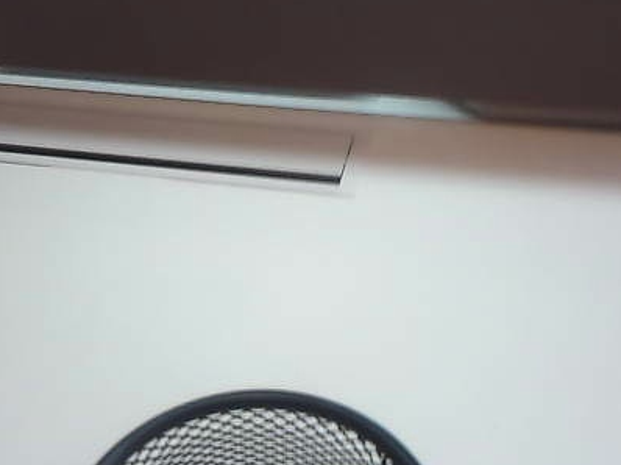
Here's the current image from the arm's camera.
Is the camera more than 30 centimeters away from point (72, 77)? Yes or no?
yes
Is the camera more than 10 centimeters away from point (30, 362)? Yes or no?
yes
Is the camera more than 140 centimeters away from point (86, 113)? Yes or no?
no
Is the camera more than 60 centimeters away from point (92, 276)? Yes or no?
no
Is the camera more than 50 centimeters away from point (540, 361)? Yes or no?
no
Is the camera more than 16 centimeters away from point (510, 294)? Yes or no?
yes
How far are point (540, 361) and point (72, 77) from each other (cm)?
About 52.0 centimeters.
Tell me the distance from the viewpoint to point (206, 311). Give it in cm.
Maybe 37.4 centimeters.
